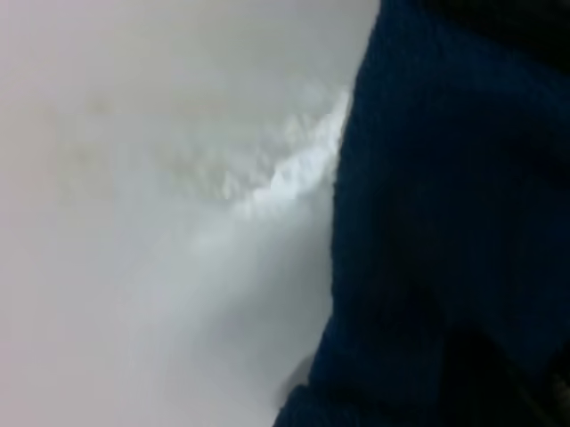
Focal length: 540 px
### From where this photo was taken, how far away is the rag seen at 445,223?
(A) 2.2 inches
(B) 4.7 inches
(B)

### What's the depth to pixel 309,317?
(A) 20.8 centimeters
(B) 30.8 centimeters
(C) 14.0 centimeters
(C)

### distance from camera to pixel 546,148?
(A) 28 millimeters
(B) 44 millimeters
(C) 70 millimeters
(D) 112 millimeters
(D)

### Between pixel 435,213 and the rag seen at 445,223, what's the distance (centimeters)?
0.3 centimeters

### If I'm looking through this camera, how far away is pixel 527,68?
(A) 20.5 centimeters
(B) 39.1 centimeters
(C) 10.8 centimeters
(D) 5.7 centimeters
(C)

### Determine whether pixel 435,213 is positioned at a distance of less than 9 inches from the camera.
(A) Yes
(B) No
(A)

